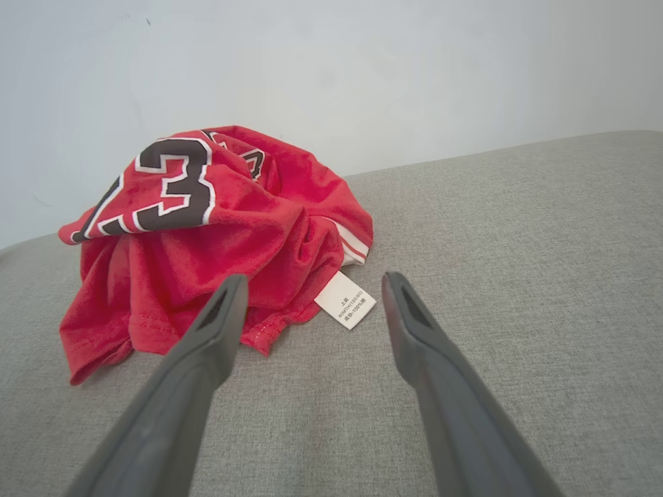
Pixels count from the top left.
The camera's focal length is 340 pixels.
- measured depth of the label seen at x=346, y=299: 22 cm.
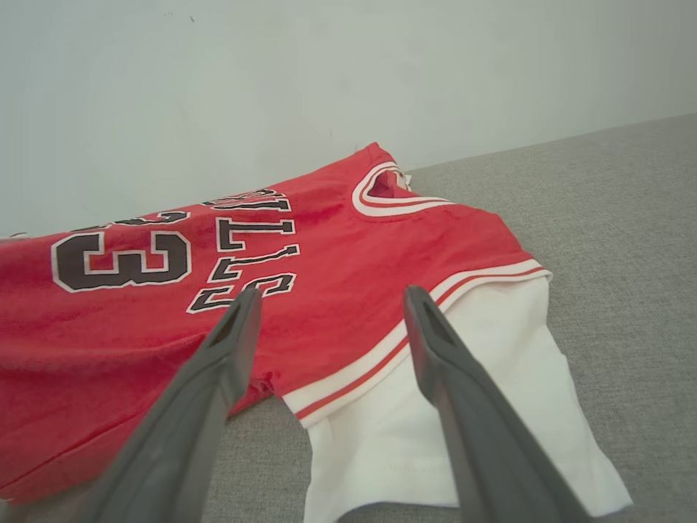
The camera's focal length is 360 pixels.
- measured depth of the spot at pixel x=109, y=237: 24 cm.
